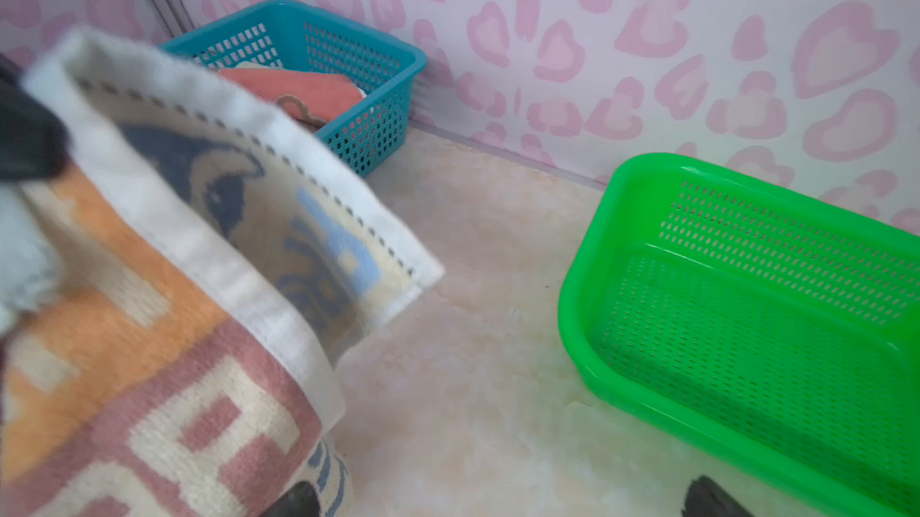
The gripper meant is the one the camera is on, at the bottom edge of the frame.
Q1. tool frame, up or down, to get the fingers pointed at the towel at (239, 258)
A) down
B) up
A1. B)

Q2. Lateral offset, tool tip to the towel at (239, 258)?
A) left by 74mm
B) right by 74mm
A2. A)

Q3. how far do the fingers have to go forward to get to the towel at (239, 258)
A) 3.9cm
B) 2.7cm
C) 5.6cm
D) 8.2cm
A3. A)

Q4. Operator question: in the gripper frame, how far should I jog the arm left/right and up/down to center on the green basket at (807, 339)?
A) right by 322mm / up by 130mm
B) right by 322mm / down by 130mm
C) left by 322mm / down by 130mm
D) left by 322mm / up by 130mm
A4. B)

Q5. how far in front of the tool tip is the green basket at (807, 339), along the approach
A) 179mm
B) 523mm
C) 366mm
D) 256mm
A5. D)

